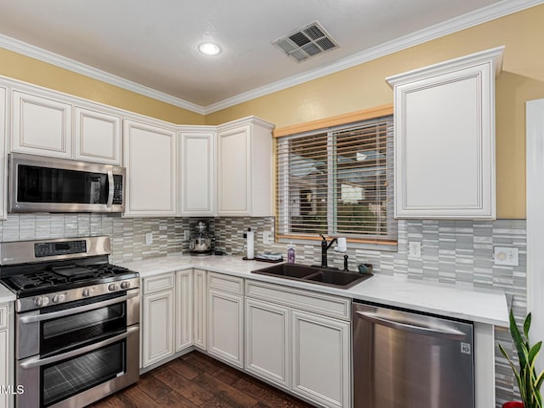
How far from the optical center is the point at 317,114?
9.50 feet

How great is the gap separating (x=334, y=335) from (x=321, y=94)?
6.92ft

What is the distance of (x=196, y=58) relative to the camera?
105 inches

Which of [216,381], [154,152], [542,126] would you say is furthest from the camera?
[154,152]

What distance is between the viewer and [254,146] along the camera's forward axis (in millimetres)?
3009

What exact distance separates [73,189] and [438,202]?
269 centimetres

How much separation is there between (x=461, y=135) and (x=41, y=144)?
9.55ft

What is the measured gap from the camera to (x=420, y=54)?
2.36 m

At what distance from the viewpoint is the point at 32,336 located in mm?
1857

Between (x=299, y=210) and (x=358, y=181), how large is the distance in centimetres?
69

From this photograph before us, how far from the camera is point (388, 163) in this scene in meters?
2.48

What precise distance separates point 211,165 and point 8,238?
6.10 feet

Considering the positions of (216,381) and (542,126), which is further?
(216,381)

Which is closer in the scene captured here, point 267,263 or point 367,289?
point 367,289

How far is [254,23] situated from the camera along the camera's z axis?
2.18 meters

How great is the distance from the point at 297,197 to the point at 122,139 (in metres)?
1.77

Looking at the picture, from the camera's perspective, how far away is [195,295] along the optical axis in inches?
114

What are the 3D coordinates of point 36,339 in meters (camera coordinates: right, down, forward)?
(-1.52, 0.87, 1.87)

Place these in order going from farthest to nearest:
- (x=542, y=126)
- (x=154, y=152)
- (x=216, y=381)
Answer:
(x=154, y=152) > (x=216, y=381) > (x=542, y=126)

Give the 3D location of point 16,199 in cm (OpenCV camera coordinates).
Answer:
(-178, -3, 202)

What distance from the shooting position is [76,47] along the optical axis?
2.43 m

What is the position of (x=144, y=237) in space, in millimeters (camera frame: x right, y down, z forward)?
(-1382, 362, 3196)
